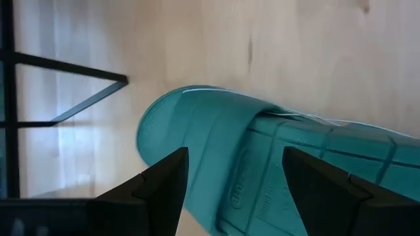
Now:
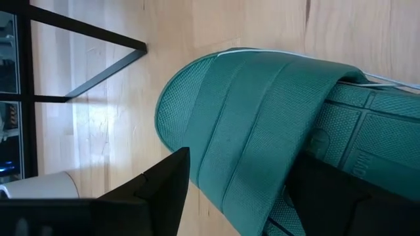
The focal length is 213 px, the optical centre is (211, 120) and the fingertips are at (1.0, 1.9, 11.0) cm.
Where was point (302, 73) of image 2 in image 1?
[236, 108]
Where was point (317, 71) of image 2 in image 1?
[245, 108]
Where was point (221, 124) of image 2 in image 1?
[185, 145]
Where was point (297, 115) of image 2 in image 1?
[231, 139]
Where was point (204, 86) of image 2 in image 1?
[174, 114]
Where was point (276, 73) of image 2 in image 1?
[220, 108]
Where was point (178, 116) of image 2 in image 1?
[155, 138]
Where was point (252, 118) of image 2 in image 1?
[205, 140]
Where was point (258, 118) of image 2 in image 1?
[209, 140]
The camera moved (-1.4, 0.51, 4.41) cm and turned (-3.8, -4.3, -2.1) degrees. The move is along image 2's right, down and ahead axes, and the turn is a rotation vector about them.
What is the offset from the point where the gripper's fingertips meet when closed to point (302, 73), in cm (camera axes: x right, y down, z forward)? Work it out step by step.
Same point in image 1: (236, 108)
Lens distortion: small
Corrected for the turn = (236, 108) rotated by (3.8, 4.3, 2.1) degrees = (253, 95)
Disparity in x = 253 - 302 = -49 px
Pixels from centre = 253 - 211 = 42 px
Depth = (focal length * move right - pixels from centre * move ahead) / disparity = (213 * (-1.4) - 42 * 4.41) / (-49) = (-298.2 - 185.22) / (-49) = -483.42 / (-49) = 9.9 cm
Right of the camera = (x - centre x) * depth / focal length = (302 - 211) * 9.9 / 213 = 4.2 cm
Down from the camera = (y - centre y) * depth / focal length = (73 - 120) * 9.9 / 213 = -2.2 cm
From the fingertips = (right, down, depth) - fingertips = (4.2, -2.2, 9.9) - (1.0, 1.9, 11.0) = (3.2, -4.1, -1.1) cm
Between the fingers? no
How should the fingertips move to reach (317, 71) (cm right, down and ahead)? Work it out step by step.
Same point in image 1: (245, 108)
Lens distortion: small
Corrected for the turn = (245, 108) rotated by (3.8, 4.3, 2.1) degrees = (263, 95)
Disparity in x = 263 - 317 = -54 px
Pixels from centre = 263 - 211 = 52 px
Depth = (focal length * move right - pixels from centre * move ahead) / disparity = (213 * (-1.4) - 52 * 4.41) / (-54) = (-298.2 - 229.32) / (-54) = -527.52 / (-54) = 9.8 cm
Right of the camera = (x - centre x) * depth / focal length = (317 - 211) * 9.8 / 213 = 4.9 cm
Down from the camera = (y - centre y) * depth / focal length = (71 - 120) * 9.8 / 213 = -2.3 cm
From the fingertips = (right, down, depth) - fingertips = (4.9, -2.3, 9.8) - (1.0, 1.9, 11.0) = (3.9, -4.2, -1.2) cm
Between the fingers? no
